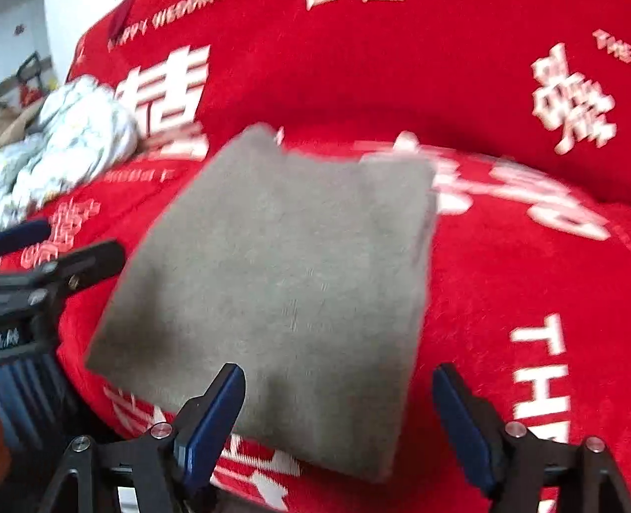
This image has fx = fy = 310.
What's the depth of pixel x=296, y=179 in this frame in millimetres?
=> 227mm
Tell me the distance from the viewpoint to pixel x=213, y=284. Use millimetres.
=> 159mm
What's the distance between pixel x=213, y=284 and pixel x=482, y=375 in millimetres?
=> 161mm
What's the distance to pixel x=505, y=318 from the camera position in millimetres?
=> 173mm
